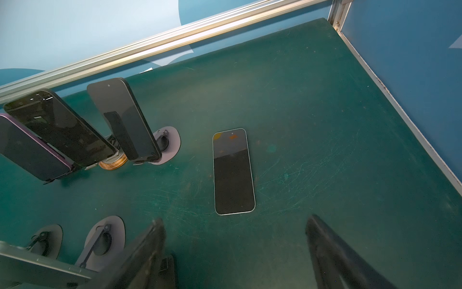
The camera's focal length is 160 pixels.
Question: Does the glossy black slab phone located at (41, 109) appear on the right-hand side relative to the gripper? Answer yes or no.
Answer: No

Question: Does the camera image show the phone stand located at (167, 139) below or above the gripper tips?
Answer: Above

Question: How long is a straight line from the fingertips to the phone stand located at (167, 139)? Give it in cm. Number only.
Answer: 31.1

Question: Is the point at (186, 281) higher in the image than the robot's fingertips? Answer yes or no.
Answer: No

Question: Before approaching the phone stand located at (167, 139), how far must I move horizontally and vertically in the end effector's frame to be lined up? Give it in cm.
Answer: 14.3 left; 8.9 down

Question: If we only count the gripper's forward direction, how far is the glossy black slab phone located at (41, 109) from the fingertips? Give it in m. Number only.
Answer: 0.191

